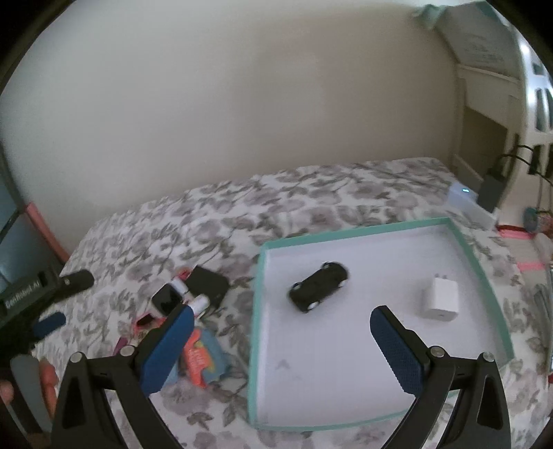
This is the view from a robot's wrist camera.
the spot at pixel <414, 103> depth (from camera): 362 mm
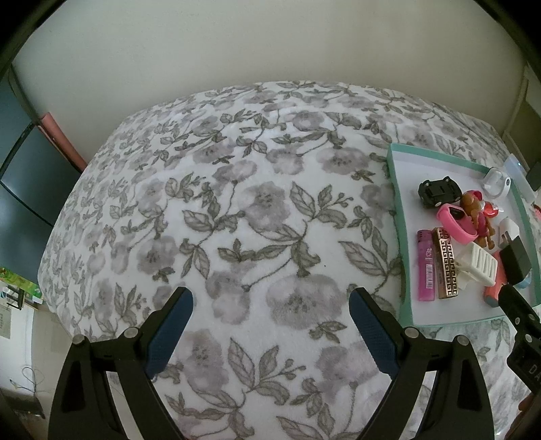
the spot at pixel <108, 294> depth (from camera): 240 mm
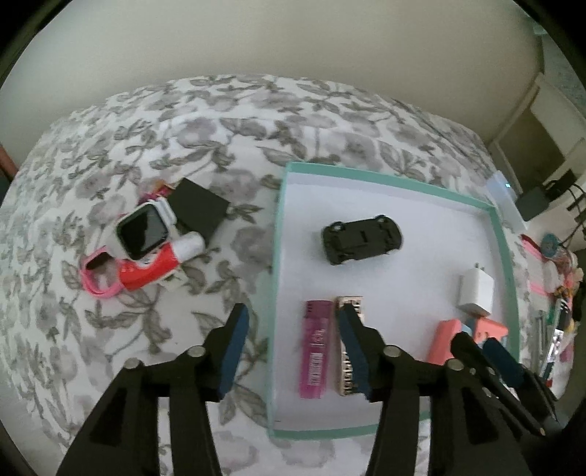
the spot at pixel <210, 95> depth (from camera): 290 mm
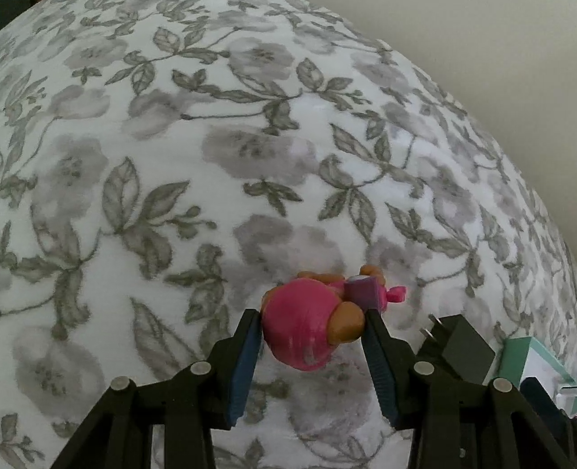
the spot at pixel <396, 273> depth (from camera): 176 mm
